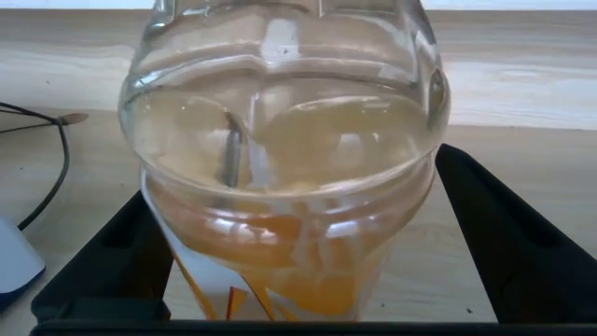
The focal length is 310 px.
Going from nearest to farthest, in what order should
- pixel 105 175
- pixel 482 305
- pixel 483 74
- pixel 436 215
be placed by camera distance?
pixel 482 305, pixel 436 215, pixel 105 175, pixel 483 74

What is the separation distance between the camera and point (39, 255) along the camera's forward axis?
9.15 inches

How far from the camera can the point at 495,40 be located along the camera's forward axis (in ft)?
1.147

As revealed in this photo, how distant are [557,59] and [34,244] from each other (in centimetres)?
55.9

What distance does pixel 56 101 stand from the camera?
0.492 m

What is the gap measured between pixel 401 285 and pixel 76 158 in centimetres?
36.5

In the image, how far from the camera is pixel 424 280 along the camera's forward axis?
0.679 feet

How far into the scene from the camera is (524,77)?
36.7cm

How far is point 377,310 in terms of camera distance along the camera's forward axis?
0.191 metres

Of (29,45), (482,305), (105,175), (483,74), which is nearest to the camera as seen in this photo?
(482,305)

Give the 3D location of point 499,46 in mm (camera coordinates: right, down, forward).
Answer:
(237, -145, 352)

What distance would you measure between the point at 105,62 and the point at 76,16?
64mm

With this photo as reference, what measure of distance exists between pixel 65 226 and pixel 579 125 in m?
0.587

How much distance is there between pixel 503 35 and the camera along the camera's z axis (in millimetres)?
346

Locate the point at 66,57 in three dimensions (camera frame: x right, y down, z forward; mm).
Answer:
(-342, -167, 448)

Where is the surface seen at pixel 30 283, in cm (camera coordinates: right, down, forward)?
(-18.2, 7.7, 20.7)

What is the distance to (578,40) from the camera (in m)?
0.339

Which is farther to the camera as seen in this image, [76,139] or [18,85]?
[18,85]

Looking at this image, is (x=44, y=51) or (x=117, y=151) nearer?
(x=117, y=151)

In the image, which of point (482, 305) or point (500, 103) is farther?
point (500, 103)

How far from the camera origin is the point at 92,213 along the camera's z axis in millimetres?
269

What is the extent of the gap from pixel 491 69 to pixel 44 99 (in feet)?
2.167

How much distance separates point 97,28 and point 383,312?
1.615 ft
